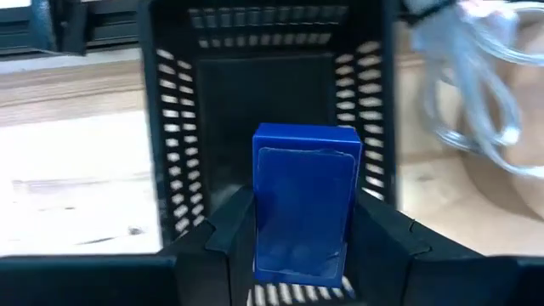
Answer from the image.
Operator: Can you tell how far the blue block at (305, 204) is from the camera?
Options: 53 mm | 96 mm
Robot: 96 mm
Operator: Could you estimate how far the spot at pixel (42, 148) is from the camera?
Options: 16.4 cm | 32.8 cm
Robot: 16.4 cm
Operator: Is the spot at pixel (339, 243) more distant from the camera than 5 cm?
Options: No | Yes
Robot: Yes
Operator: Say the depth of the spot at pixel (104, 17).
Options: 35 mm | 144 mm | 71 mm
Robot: 144 mm
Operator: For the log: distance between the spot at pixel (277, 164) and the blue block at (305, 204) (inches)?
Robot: 0.7 in
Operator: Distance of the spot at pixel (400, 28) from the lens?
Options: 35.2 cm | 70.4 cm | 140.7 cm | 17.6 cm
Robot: 17.6 cm
